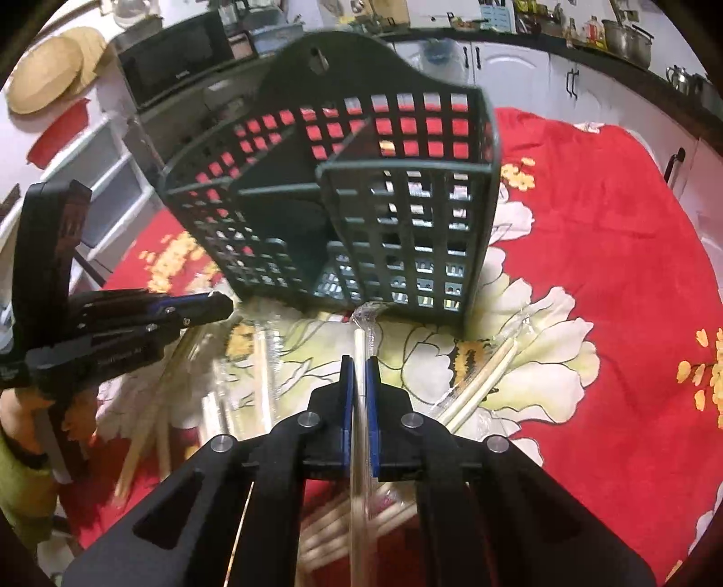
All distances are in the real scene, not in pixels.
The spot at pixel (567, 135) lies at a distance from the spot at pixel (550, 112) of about 116.4 centimeters.
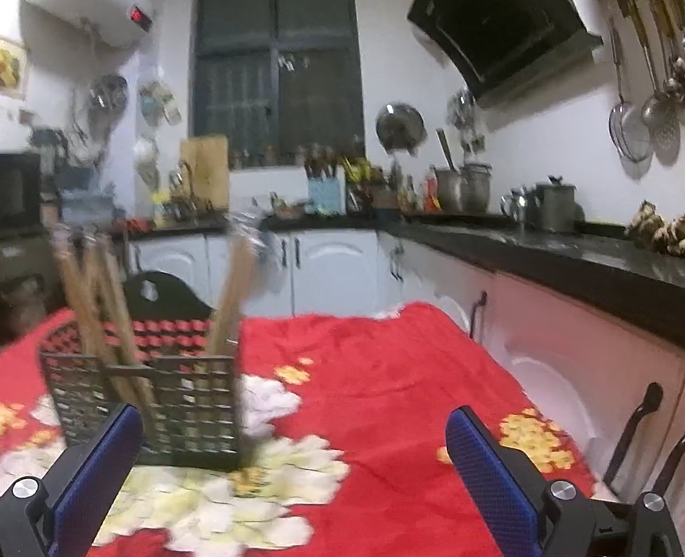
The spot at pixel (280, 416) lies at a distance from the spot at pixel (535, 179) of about 135.4 centimeters.
